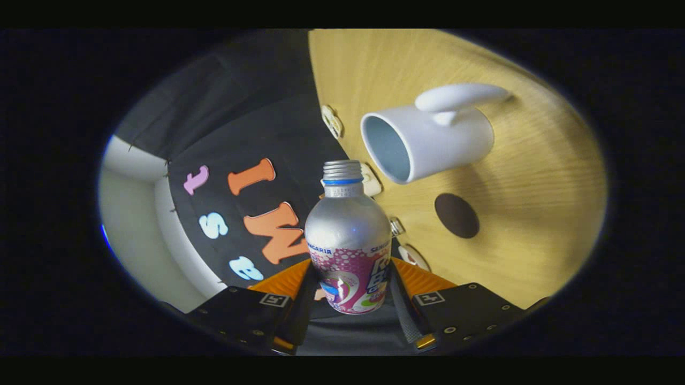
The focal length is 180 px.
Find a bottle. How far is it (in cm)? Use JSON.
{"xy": [348, 240], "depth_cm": 10.0}
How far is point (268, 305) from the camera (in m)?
0.066
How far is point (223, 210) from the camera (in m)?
0.695
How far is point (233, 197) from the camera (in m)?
0.695
